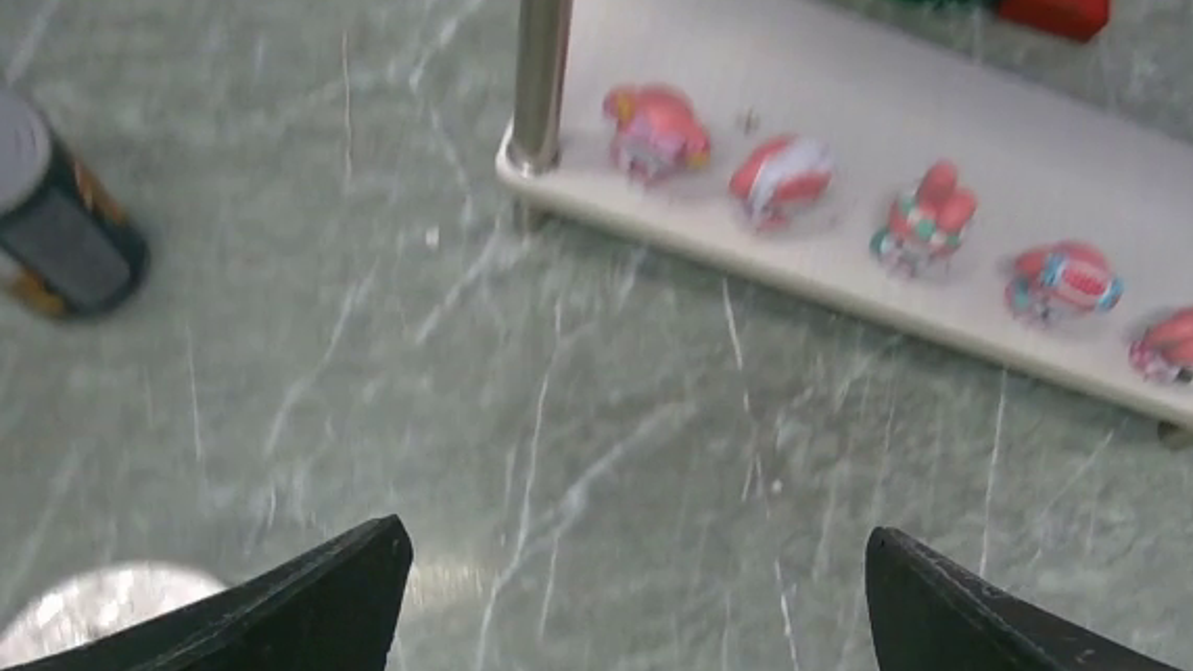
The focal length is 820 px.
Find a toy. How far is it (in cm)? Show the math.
Location: (661, 139)
Endpoints: (612, 138), (701, 124)
Size in pixels = √((701 - 612)² + (138 - 124)²) = 90 px
Physical size ≈ 4.6 cm
Depth = focal length × physical size / size in pixels = 820 × 4.6 / 90 = 41.9 cm
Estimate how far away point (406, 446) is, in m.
0.463
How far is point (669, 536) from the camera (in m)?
0.478
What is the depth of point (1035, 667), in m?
0.082
